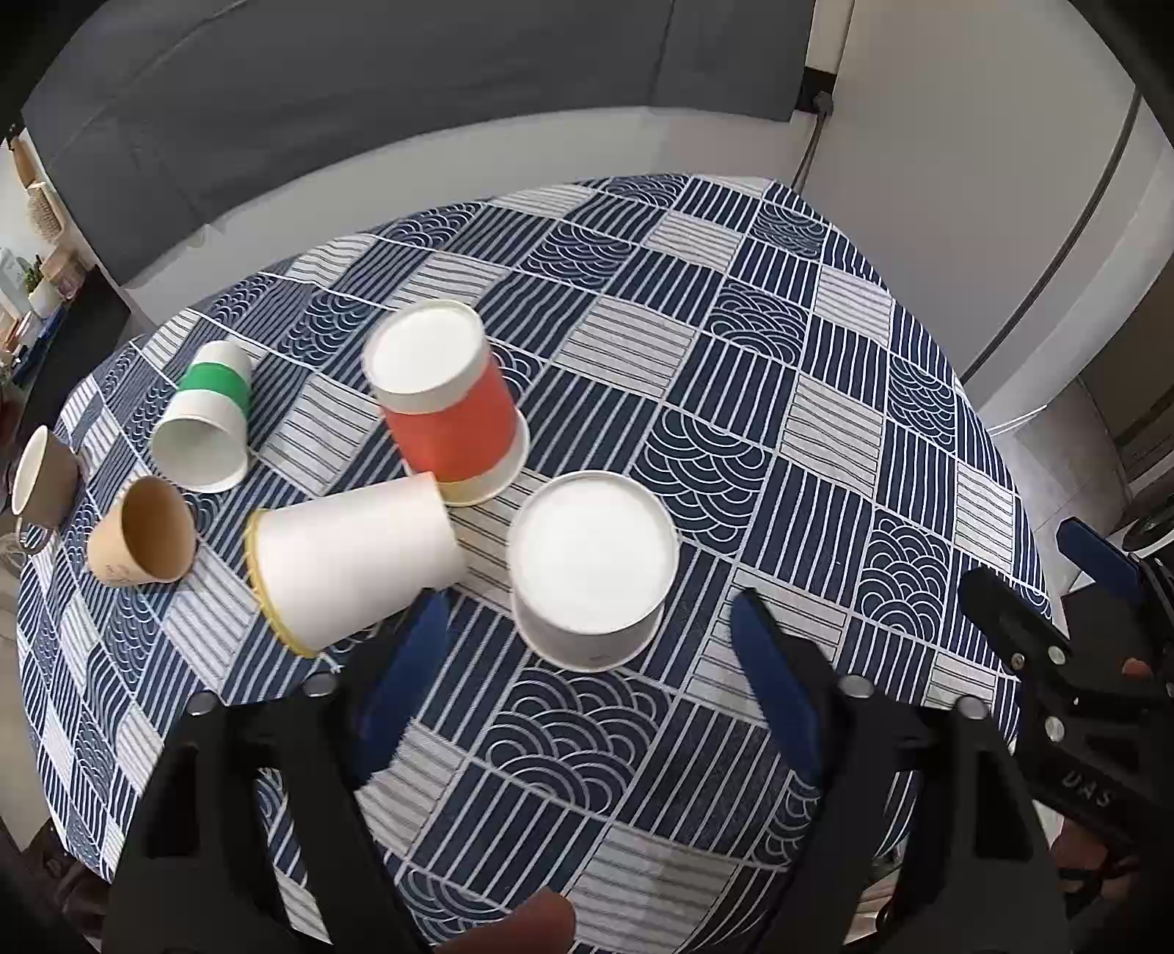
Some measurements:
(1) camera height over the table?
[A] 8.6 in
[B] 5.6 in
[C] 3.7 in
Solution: A
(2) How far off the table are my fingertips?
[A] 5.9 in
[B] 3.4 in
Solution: B
